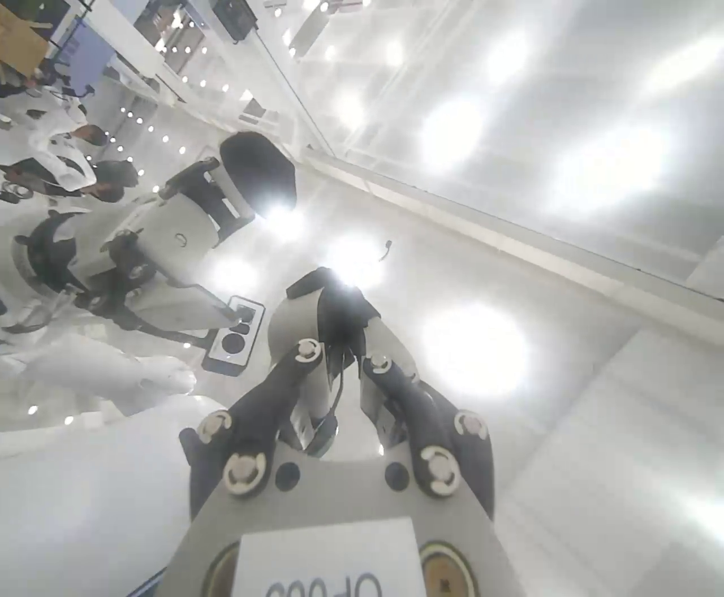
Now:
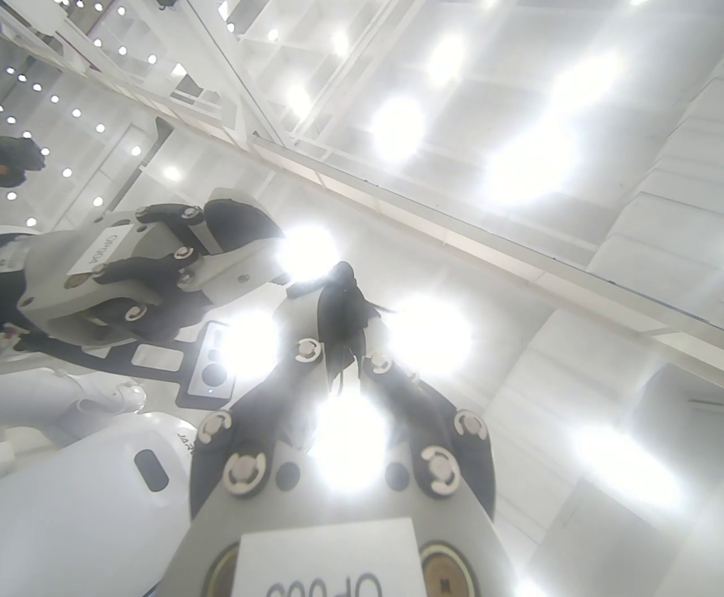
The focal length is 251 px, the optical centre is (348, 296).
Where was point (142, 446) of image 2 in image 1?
[186, 425]
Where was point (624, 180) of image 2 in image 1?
out of view
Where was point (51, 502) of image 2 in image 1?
[106, 461]
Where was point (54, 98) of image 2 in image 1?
[150, 128]
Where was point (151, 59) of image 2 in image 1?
[225, 87]
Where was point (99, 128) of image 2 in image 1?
[182, 150]
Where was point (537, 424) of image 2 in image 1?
[612, 466]
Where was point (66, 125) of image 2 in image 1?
[157, 150]
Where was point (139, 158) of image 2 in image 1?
hidden
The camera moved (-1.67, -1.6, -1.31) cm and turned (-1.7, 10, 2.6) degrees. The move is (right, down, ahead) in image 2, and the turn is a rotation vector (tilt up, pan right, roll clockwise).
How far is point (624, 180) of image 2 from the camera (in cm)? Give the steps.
Match in image 1: out of view, so can't triangulate
Depth ≈ 234.4 cm
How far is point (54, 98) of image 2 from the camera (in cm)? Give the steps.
Match in image 1: (150, 128)
Lens distortion: small
Corrected for the turn = (150, 128) rotated by (1.7, -10, -2.6) degrees = (50, 96)
Parallax in x = 50 - 54 = -4 px, too small to triangulate
Depth ≈ 519.2 cm
